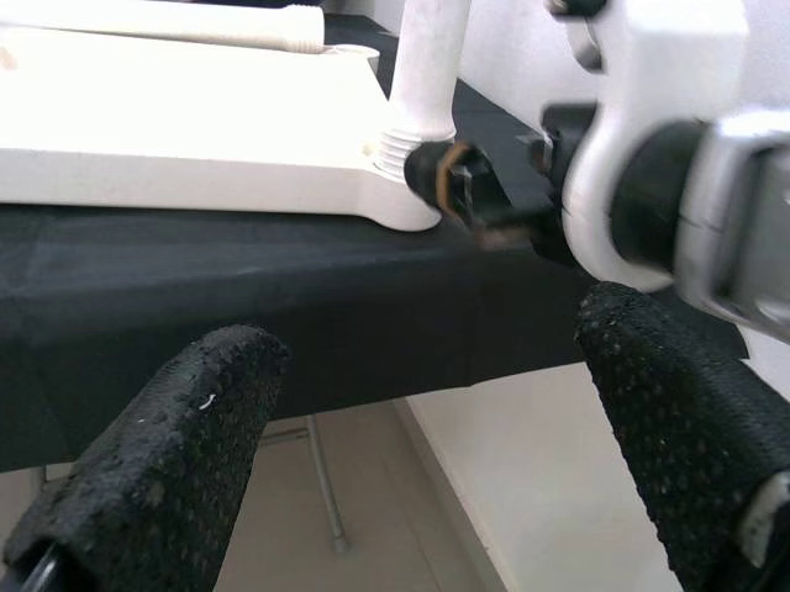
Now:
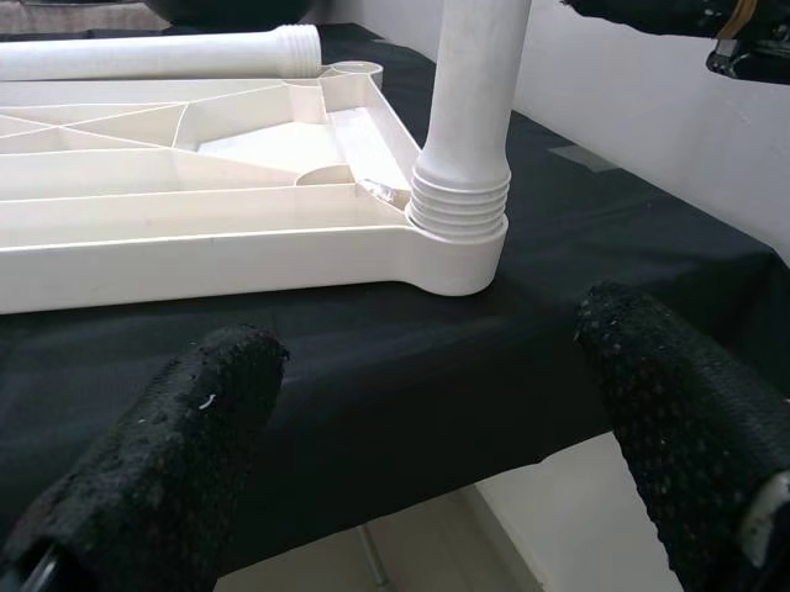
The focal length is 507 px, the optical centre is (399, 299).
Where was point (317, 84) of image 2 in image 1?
[318, 59]
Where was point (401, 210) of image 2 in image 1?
[367, 156]
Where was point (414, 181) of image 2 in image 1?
[380, 135]
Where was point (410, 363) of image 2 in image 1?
[360, 275]
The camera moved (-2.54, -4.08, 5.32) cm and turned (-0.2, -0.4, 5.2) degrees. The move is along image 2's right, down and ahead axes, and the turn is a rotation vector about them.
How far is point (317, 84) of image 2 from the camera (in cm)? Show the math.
Match in image 1: (318, 59)
Lens distortion: small
With the camera's turn undone = (318, 59) rotated by (0.2, 0.4, -5.2) degrees = (300, 65)
Shift in y = 65 - 84 = -19 px
Pixels from centre = 65 - 299 = -234 px
Depth = (focal length * move down - pixels from centre * move ahead) / shift = (507 * (-4.08) - (-234) * 5.32) / (-19) = (-2068.56 - (-1244.88)) / (-19) = -823.68 / (-19) = 43.4 cm
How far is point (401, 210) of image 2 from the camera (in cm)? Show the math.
Match in image 1: (367, 156)
Lens distortion: small
With the camera's turn undone = (367, 156) rotated by (0.2, 0.4, -5.2) degrees = (358, 157)
Shift in y = 157 - 210 = -53 px
Pixels from centre = 157 - 299 = -142 px
Depth = (focal length * move down - pixels from centre * move ahead) / shift = (507 * (-4.08) - (-142) * 5.32) / (-53) = (-2068.56 - (-755.44)) / (-53) = -1313.12 / (-53) = 24.8 cm
